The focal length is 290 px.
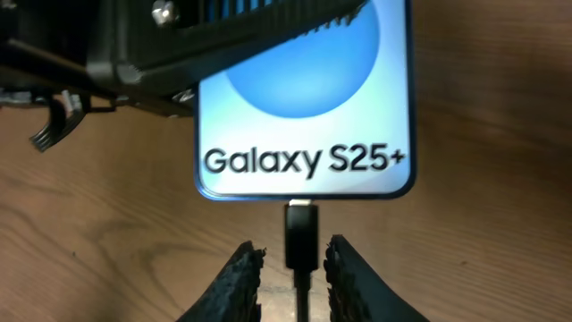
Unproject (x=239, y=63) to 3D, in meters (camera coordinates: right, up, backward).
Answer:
(-0.014, 0.031, -0.093)

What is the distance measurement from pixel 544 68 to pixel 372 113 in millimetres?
291

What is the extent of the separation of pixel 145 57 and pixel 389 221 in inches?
10.05

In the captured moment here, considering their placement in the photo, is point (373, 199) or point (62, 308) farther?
point (62, 308)

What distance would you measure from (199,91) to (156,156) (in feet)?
1.043

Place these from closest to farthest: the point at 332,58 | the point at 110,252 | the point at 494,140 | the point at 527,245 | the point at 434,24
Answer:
the point at 332,58 → the point at 527,245 → the point at 494,140 → the point at 434,24 → the point at 110,252

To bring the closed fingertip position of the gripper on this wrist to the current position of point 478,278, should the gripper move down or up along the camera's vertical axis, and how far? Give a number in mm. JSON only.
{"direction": "down", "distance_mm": 66}

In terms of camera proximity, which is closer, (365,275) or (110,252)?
(365,275)

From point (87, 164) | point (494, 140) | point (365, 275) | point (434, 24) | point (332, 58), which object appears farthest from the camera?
point (87, 164)

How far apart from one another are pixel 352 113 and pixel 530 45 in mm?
304

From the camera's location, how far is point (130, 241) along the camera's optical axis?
0.359m

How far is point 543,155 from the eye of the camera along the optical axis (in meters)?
0.253

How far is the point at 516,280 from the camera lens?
23.6cm

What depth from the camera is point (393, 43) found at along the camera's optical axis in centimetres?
9.1

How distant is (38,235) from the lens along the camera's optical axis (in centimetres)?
40.8

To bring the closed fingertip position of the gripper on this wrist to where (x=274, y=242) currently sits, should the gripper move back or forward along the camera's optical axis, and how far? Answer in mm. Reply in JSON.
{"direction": "forward", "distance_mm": 210}

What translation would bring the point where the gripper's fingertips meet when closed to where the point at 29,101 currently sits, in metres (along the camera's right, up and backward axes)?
(-0.091, 0.056, -0.009)

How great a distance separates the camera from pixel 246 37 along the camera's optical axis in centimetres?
8.5

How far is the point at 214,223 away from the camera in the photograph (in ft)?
1.087

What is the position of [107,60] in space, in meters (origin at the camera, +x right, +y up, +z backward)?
(-0.050, 0.029, -0.082)

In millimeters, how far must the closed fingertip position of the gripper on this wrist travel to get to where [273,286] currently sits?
219

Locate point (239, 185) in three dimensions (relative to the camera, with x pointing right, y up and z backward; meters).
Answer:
(-0.014, -0.008, -0.095)

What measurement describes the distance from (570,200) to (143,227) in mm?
432

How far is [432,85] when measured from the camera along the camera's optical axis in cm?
29.8

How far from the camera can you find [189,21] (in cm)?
9.2

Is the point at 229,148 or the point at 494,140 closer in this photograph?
the point at 229,148

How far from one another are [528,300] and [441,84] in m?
0.203
